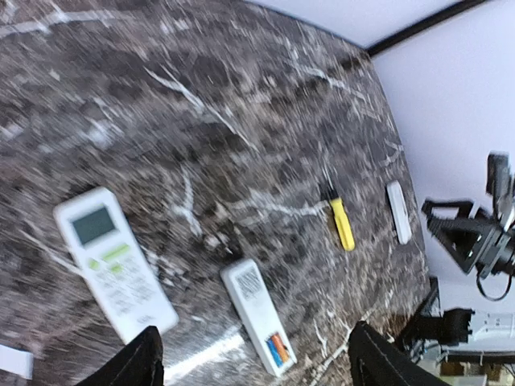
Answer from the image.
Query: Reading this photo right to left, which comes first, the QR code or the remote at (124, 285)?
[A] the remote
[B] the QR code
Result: B
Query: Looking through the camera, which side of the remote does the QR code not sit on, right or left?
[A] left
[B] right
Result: A
